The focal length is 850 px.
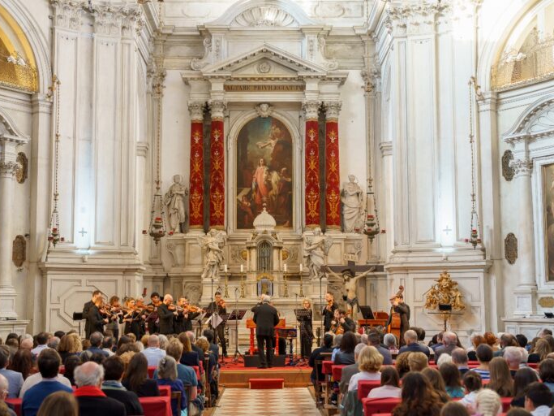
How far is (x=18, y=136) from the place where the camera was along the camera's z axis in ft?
67.8

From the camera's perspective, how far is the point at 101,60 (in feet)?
74.0

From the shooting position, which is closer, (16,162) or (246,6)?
(16,162)

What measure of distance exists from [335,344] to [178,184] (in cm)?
1458

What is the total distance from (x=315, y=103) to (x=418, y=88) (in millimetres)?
5173

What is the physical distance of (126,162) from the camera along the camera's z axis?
22.8 m

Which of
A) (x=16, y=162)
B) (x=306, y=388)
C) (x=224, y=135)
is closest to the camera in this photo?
(x=306, y=388)

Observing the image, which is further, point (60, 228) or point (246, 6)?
point (246, 6)

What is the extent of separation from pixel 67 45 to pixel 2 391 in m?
17.1

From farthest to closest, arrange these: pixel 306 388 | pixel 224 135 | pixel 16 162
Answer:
pixel 224 135 > pixel 16 162 > pixel 306 388

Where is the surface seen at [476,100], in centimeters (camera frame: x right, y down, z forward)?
(523, -282, 2224)

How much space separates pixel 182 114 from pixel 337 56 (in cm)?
559

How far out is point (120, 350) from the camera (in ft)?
33.3

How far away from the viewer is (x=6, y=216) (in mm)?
20538

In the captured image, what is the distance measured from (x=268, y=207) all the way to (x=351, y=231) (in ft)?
9.26

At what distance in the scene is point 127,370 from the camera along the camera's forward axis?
8142 mm

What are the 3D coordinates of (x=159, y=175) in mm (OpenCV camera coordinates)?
(-3887, -1086, 27895)

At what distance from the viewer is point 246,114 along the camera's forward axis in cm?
2828

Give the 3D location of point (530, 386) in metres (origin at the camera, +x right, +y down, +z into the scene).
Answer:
(1.86, 1.31, 6.24)

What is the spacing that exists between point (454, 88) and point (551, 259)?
5269 millimetres

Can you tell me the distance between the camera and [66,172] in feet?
72.0

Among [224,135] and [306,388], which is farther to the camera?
[224,135]

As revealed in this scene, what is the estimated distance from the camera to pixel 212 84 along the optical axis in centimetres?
2756
